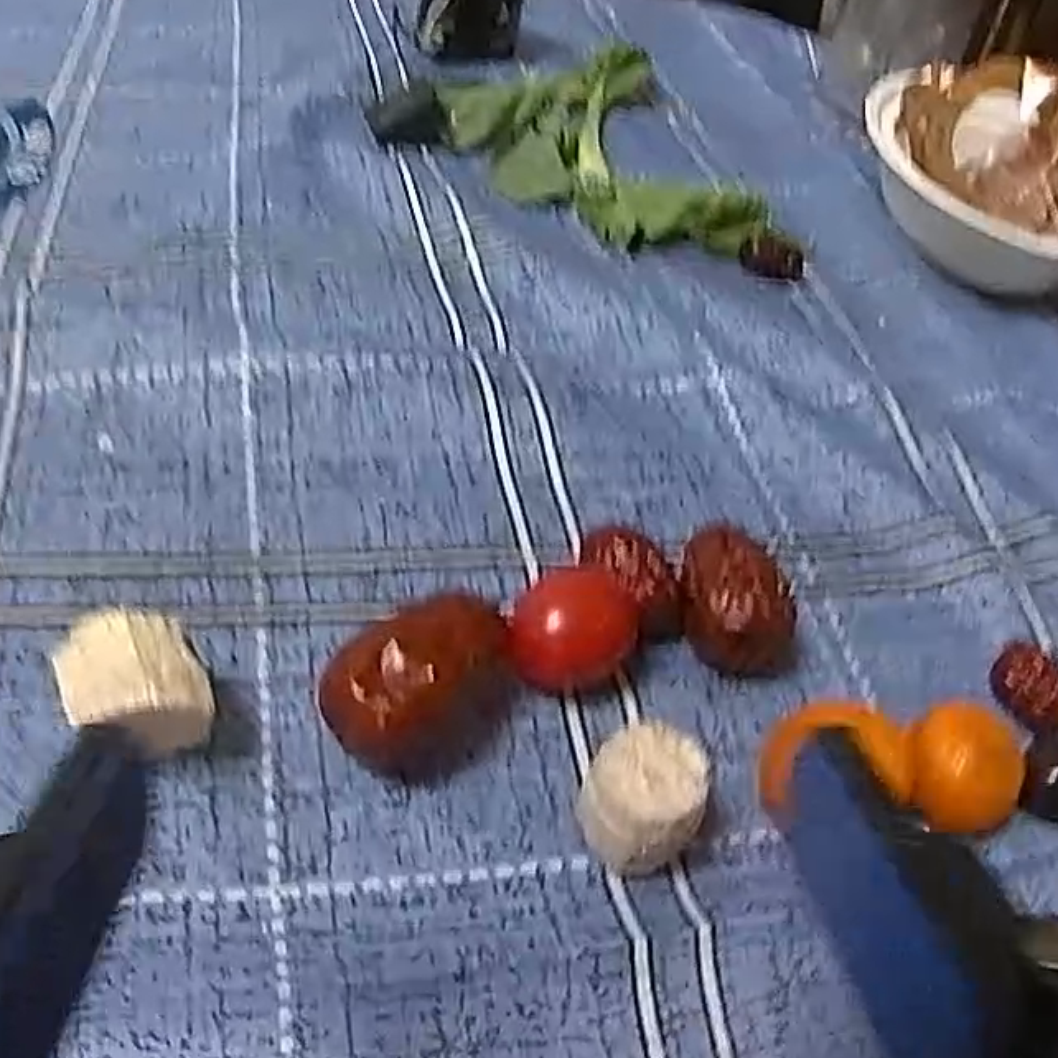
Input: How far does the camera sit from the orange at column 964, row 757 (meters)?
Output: Somewhere near 0.213 m.
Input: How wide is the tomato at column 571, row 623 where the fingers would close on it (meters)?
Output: My estimate is 0.030 m.
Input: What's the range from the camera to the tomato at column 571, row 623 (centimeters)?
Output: Somewhere near 22.6 cm.
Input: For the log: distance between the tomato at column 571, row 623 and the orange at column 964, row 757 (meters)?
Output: 0.101 m or so.
